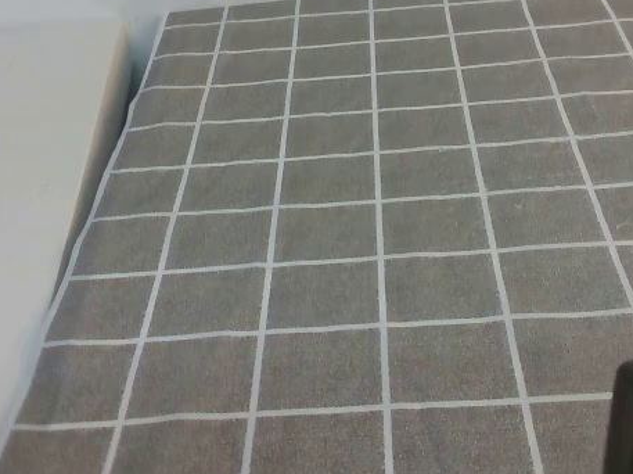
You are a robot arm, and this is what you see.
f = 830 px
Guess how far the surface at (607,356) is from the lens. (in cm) approx. 31.5 cm
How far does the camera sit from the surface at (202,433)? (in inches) approx. 12.4 in
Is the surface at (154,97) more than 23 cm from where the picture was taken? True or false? true
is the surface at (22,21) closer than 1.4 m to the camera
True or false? true
